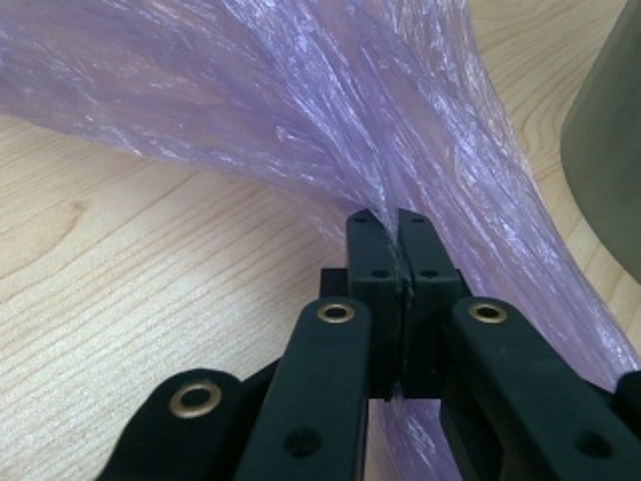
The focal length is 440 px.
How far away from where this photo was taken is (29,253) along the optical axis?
14.3 centimetres

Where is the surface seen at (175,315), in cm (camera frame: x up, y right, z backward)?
(-2.3, -4.4, -13.5)

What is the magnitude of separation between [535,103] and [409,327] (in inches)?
6.59

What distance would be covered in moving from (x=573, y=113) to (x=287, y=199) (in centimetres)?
12.7

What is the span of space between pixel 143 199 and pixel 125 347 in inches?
2.13

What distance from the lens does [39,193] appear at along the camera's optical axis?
15.6 centimetres

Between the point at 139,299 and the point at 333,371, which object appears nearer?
the point at 333,371

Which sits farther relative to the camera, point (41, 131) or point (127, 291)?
point (41, 131)

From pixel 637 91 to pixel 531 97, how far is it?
73 mm

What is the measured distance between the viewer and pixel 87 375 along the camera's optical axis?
124mm

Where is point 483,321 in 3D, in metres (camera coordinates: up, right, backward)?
(-0.014, 0.027, -0.071)

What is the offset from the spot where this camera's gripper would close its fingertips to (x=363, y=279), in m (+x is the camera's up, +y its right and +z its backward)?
(-0.005, -0.009, 0.028)

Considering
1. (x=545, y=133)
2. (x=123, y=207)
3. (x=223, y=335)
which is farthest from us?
(x=545, y=133)

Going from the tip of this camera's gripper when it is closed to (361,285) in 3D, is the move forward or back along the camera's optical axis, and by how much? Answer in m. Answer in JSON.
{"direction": "back", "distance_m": 0.028}

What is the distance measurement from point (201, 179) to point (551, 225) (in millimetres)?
132

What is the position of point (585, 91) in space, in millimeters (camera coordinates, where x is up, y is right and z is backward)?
(60, 107, -167)

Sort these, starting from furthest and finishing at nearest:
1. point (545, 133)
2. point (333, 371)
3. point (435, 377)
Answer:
point (545, 133)
point (435, 377)
point (333, 371)

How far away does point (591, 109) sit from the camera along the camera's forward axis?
6.25 inches

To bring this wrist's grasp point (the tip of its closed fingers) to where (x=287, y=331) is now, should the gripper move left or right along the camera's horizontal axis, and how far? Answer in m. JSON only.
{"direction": "left", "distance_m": 0.028}

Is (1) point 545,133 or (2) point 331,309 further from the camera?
(1) point 545,133

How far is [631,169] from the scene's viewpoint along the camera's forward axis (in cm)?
14.0

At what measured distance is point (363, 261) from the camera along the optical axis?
0.291ft

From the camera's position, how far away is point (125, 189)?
0.16 meters

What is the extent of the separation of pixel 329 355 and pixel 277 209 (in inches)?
3.89

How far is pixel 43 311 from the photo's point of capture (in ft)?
0.44

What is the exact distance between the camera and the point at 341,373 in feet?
0.20

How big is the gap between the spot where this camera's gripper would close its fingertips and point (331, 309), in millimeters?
39
